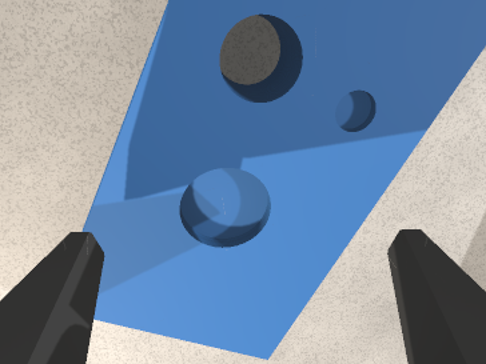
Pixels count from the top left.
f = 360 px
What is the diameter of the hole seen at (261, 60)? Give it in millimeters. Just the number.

28

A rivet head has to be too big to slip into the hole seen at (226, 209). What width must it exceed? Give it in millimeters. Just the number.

36

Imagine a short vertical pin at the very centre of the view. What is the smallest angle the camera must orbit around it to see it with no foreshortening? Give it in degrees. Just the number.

64

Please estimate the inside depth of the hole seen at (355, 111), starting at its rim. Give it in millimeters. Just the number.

4

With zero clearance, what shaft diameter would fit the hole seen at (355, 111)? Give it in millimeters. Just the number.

16

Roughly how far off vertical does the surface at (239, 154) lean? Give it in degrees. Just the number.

90

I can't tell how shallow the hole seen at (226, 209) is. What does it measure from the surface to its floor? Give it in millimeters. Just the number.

7

